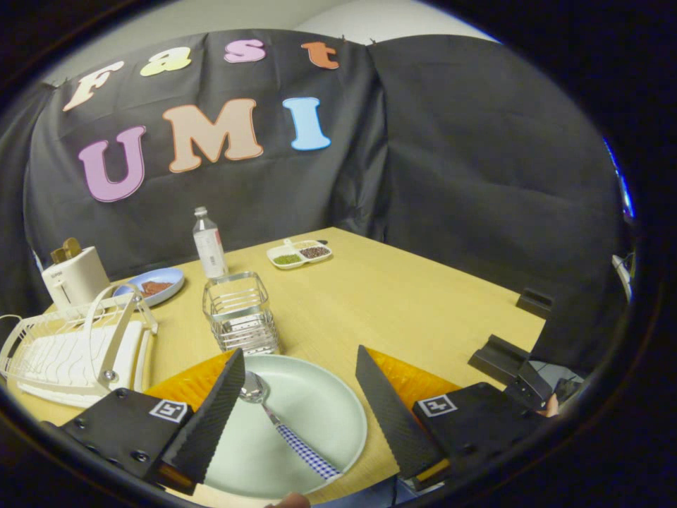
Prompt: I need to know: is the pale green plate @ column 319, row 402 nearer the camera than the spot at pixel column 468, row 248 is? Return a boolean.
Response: true

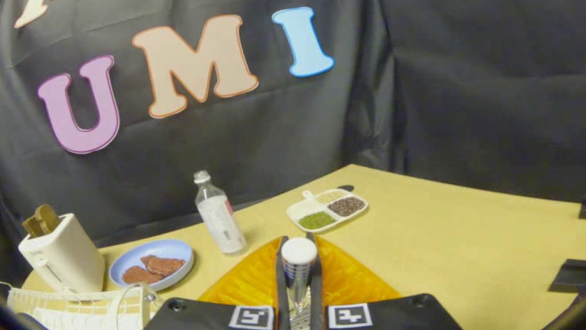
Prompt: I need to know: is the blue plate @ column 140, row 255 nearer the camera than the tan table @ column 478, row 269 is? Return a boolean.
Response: false

